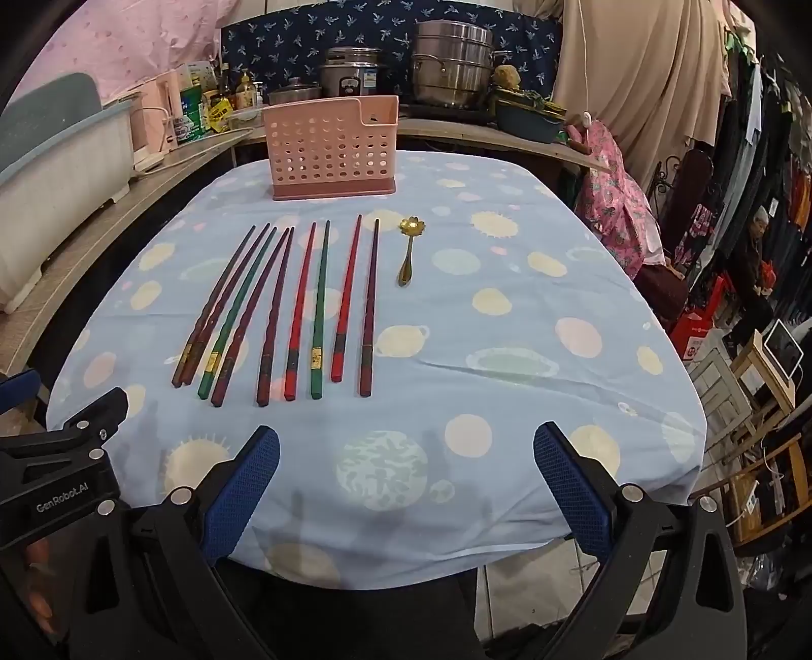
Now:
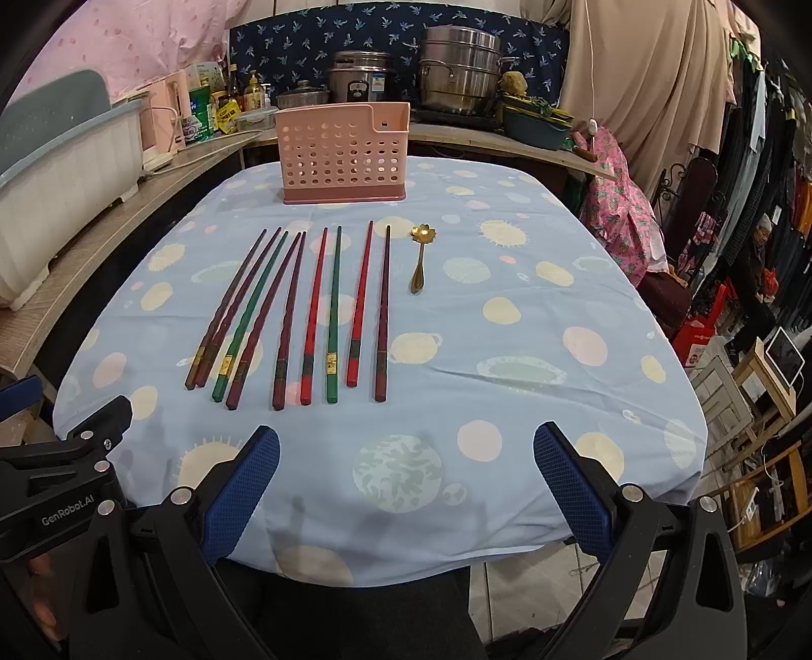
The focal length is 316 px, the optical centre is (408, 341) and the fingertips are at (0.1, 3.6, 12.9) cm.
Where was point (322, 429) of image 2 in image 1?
[310, 425]
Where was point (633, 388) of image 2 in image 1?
[629, 379]
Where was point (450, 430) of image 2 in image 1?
[438, 425]
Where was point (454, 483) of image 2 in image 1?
[442, 480]
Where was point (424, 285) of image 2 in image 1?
[412, 277]
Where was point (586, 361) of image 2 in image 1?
[580, 352]
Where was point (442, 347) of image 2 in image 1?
[430, 339]
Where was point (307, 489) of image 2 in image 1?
[295, 487]
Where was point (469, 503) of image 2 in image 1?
[458, 501]
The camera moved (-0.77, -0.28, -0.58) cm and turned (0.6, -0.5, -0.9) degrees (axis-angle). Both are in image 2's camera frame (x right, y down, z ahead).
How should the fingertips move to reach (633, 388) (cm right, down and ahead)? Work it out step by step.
Same point in image 1: (629, 379)
Lens distortion: too large to triangulate
Depth ≈ 22.2 cm
Right of the camera ≈ 19.7 cm
Down from the camera ≈ 4.1 cm
From the fingertips = (right, down, depth) - fingertips = (19.7, 4.1, 22.2) - (0.1, 3.6, 12.9) = (19.6, 0.5, 9.3) cm
Between the fingers? no
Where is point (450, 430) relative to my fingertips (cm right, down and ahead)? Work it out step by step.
Same point in image 1: (438, 425)
Lens distortion: too large to triangulate
Depth ≈ 19.7 cm
Right of the camera ≈ 2.7 cm
Down from the camera ≈ 5.8 cm
From the fingertips = (right, down, depth) - fingertips = (2.7, 5.8, 19.7) - (0.1, 3.6, 12.9) = (2.6, 2.2, 6.8) cm
Between the fingers? no
